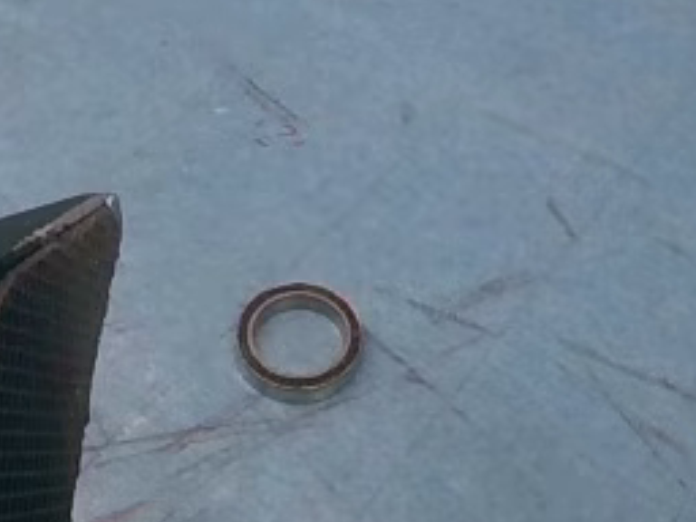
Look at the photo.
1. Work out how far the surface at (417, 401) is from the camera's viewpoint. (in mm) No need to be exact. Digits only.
179
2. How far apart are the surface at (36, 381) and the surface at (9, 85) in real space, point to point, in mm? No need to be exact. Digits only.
141
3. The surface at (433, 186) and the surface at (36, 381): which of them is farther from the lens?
surface at (433, 186)
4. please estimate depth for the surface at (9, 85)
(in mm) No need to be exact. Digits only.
213
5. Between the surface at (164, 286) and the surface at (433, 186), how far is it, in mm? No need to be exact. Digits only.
54
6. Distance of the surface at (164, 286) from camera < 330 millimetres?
Yes.
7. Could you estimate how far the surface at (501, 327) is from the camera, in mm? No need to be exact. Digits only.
188
